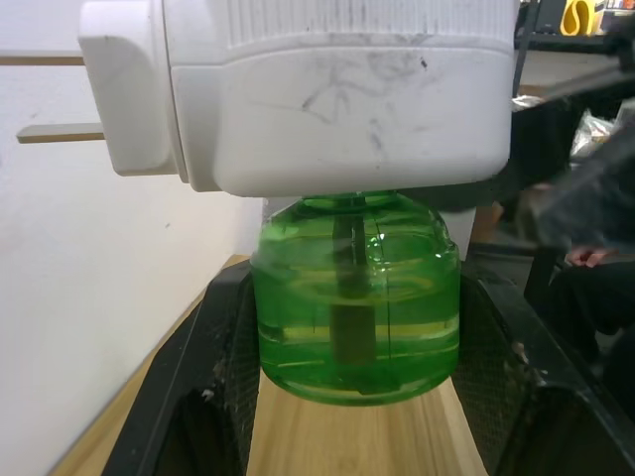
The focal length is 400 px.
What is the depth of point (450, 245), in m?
0.076
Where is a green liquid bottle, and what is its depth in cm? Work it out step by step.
Location: (354, 298)
Opposite edges: (256, 305), (459, 293)
Size in the image = sqrt((459 - 256)^2 + (305 - 293)^2) = 203 px
True size: about 3.8 cm
Distance = focal length * true size / size in the image = 400 * 3.8 / 203 = 7.5 cm
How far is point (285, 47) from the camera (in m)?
0.054
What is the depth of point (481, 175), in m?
0.063
